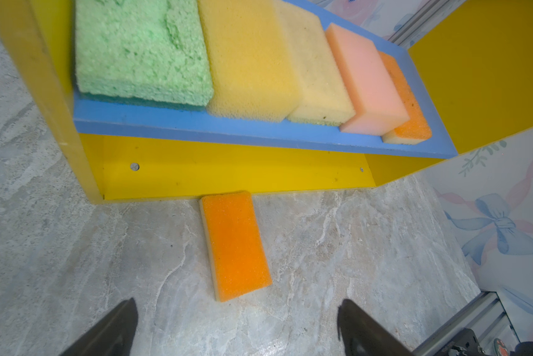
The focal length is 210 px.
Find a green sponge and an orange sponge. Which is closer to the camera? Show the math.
Green sponge: pixel (140, 50), depth ≈ 11.6 cm
Orange sponge: pixel (236, 253), depth ≈ 25.3 cm
Compare the depths: 11.6 < 25.3
Closer: green sponge
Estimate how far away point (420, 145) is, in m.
0.281
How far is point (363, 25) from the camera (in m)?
0.629
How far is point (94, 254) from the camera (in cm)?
21.0
